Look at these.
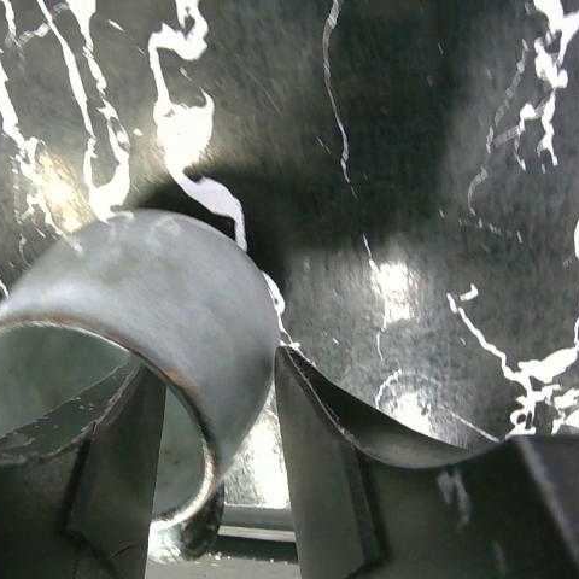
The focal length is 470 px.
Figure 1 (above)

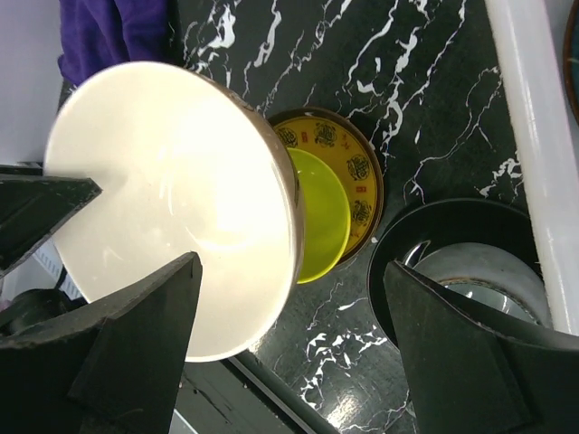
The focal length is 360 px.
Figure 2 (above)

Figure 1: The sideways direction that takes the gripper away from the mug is right.
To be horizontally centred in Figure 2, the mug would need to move left.
